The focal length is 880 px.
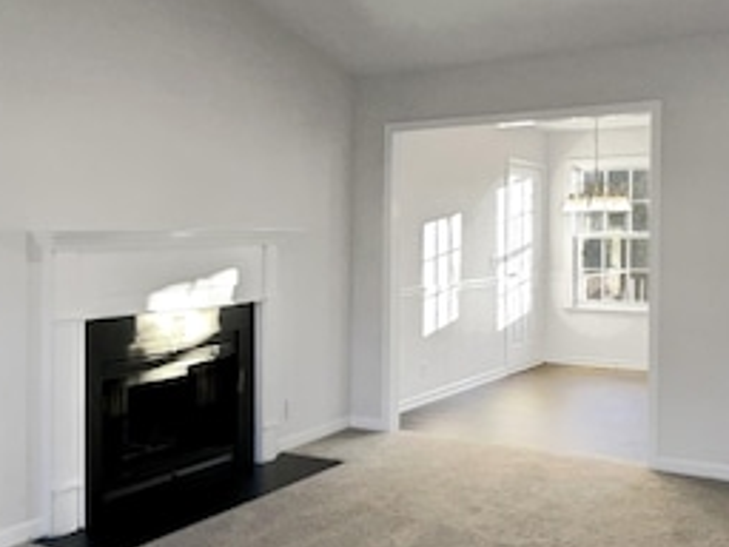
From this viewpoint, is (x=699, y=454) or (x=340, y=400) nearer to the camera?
(x=699, y=454)

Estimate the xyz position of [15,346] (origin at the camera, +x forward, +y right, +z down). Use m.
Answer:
(3.94, -1.53, 0.33)

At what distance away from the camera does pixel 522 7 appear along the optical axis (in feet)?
15.8

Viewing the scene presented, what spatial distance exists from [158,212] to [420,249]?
3.08 m

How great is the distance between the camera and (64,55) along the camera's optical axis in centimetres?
414

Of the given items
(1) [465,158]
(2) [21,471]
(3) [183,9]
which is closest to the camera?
(2) [21,471]

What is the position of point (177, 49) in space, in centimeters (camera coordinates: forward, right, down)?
(472, -97, -117)

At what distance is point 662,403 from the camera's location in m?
4.95

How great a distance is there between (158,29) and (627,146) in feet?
19.6

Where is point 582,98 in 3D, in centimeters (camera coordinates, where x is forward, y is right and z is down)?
(521, 132, -104)

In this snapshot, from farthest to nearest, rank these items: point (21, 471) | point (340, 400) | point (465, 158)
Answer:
point (465, 158), point (340, 400), point (21, 471)

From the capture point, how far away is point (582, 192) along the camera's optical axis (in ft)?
31.2

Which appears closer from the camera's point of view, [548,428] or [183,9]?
[183,9]

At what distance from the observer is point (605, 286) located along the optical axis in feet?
30.6

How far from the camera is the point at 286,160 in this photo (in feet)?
18.2

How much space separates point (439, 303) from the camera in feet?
24.9

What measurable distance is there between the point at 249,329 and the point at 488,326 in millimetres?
3721

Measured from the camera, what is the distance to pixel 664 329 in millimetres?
4928

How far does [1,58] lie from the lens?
3874 millimetres

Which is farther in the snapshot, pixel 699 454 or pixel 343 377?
pixel 343 377

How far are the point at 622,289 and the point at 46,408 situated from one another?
22.0 feet

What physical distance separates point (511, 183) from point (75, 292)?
18.1 feet

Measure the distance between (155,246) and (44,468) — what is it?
1.18 metres
